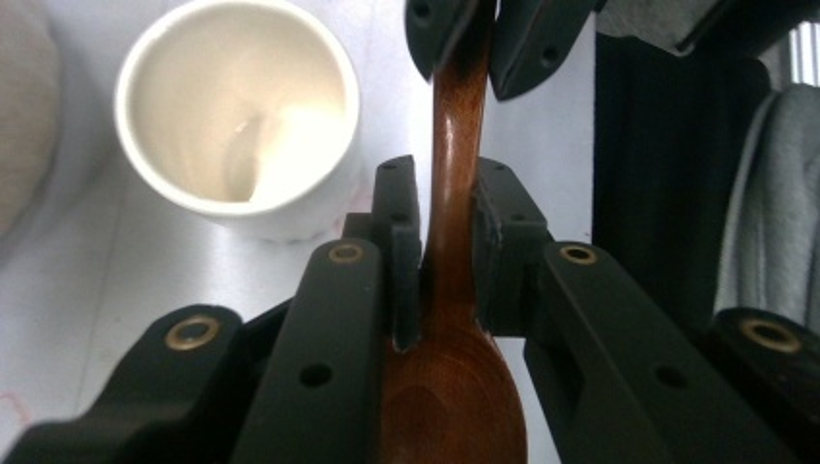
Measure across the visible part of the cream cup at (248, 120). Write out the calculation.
Real size ~ 6.3 cm
Edges: (115, 120), (358, 120)
Size in pixels = 358 - 115 = 243 px
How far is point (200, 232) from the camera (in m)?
0.173
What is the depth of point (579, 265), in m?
0.075
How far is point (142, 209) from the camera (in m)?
0.171
